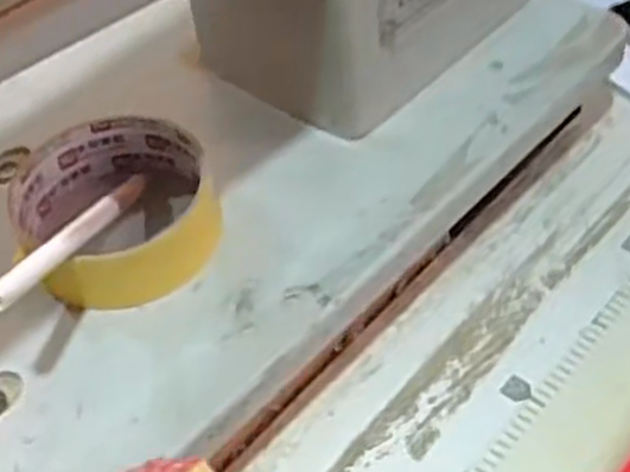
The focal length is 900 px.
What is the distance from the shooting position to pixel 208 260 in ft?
1.18

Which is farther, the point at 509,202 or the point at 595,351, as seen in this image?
the point at 509,202

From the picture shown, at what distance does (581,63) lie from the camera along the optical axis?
42.7 cm

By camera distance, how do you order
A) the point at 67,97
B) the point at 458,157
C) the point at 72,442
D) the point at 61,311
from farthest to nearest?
the point at 67,97 → the point at 458,157 → the point at 61,311 → the point at 72,442

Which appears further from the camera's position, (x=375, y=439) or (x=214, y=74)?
(x=214, y=74)

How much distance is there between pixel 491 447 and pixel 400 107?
0.16 metres

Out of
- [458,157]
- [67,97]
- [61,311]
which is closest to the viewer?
[61,311]

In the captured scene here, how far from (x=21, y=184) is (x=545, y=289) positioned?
0.23m

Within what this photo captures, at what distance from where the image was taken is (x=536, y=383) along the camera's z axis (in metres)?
0.37

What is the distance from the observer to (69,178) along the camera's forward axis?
0.39 metres

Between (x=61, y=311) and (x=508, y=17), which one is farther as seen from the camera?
(x=508, y=17)

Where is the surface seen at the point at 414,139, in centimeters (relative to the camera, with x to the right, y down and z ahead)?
(4.5, -4.3, 40.1)

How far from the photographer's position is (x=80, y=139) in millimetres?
381

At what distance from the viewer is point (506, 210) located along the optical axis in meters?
0.45

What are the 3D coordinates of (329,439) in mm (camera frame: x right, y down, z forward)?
(6, 83, 364)

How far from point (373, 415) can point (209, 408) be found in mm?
81

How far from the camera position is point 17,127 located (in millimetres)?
424

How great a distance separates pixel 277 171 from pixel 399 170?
0.175ft

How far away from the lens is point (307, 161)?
39.5 centimetres

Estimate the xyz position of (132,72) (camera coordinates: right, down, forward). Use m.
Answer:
(-0.091, -0.081, 0.448)

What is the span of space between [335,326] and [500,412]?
0.265 ft

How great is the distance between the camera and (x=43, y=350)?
34.0 centimetres

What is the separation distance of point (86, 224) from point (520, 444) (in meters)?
0.19
